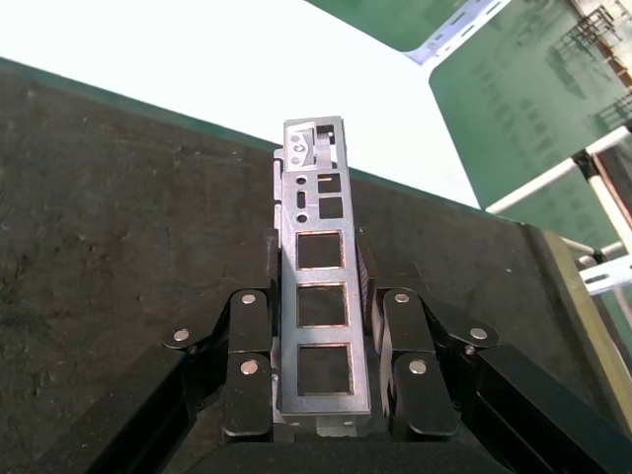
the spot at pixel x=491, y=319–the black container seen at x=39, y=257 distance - 29.3cm
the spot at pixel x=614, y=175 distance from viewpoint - 97.0cm
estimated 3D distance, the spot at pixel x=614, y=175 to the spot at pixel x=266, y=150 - 97.9cm
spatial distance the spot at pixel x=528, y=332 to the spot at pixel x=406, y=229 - 13.4cm
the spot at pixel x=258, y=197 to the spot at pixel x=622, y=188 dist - 99.1cm
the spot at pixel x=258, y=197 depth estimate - 24.5cm
